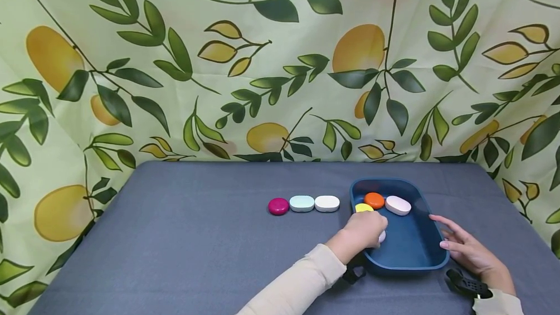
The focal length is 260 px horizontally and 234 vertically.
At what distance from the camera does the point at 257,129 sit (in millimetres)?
664

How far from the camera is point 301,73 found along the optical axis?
52.7 cm

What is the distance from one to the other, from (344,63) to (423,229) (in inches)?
17.05

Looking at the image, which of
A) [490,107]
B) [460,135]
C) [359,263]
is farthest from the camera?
[460,135]

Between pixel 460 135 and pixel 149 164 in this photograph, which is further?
pixel 149 164

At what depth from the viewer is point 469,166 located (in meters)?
0.706

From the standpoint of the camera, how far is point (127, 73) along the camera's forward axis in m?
0.617

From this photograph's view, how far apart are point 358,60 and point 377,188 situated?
1.062 ft

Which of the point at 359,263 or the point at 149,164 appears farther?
the point at 149,164

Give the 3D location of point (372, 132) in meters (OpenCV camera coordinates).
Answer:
(0.247, -0.076, 0.672)

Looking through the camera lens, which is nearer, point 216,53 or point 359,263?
point 359,263

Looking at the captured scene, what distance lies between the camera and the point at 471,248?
1.388ft

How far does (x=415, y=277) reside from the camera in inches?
18.38

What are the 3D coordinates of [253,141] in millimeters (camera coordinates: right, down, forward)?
(-67, -45, 695)

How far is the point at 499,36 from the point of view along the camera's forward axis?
0.491 meters

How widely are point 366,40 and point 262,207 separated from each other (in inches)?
17.98

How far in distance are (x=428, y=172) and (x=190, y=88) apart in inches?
25.91

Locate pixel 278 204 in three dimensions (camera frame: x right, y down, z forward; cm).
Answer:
(-0.2, 12.5, 61.4)

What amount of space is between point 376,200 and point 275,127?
1.051 feet

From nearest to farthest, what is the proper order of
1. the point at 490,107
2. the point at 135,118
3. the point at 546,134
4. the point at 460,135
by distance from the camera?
1. the point at 546,134
2. the point at 490,107
3. the point at 460,135
4. the point at 135,118

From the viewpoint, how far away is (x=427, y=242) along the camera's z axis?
1.687 ft

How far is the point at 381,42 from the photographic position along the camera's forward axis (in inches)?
19.14

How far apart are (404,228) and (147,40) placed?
0.693 m
